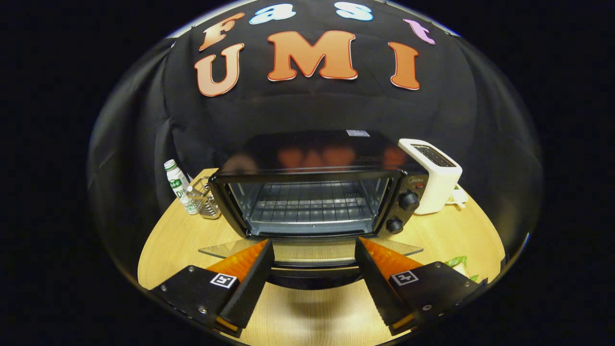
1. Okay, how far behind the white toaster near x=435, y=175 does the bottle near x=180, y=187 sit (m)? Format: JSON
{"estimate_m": 0.040}
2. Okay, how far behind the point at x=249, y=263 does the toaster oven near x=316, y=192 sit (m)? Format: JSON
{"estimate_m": 0.288}
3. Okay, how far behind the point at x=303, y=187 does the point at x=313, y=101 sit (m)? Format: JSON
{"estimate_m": 0.140}
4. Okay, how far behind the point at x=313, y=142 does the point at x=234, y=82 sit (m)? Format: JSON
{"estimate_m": 0.199}
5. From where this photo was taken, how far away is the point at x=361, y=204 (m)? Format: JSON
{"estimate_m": 0.328}
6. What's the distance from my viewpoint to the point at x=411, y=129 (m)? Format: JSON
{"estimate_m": 0.592}
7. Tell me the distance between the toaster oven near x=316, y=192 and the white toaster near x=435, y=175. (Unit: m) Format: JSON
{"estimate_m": 0.284}
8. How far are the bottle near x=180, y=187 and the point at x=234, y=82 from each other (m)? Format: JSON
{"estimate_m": 0.524}
